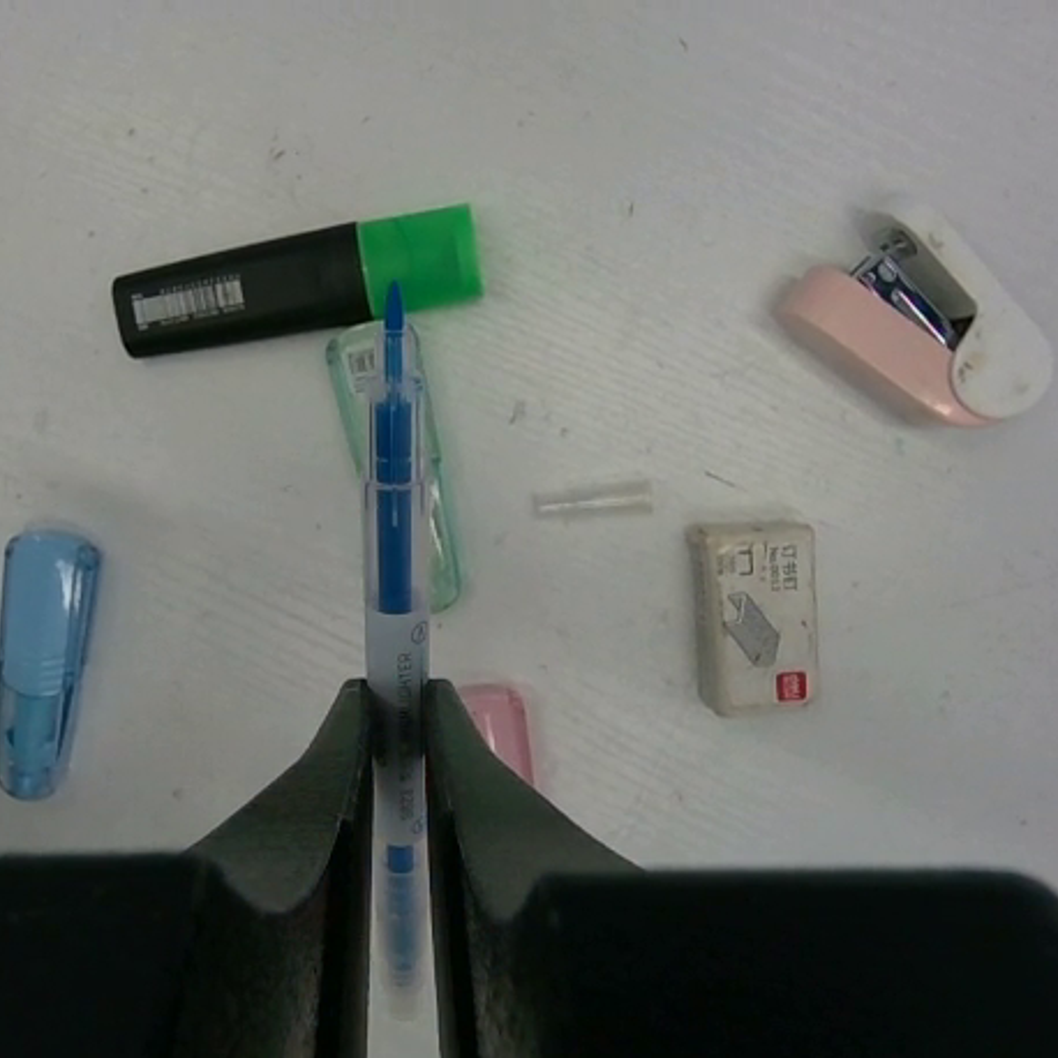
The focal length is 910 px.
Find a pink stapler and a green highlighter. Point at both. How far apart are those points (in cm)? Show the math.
Pink stapler: pixel (918, 322), depth: about 23.9 cm
Green highlighter: pixel (354, 368), depth: about 25.5 cm
Offset in the image plane: about 15.1 cm
Depth offset = 25.5 - 23.9 = 1.6 cm
Distance = sqrt(offset in the image plane^2 + depth offset^2) = sqrt(15.1^2 + 1.6^2) = 15.2 cm
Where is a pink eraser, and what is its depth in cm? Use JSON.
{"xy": [497, 710], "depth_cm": 27.1}
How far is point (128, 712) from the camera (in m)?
0.288
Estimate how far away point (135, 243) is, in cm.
26.6
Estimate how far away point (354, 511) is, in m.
0.275
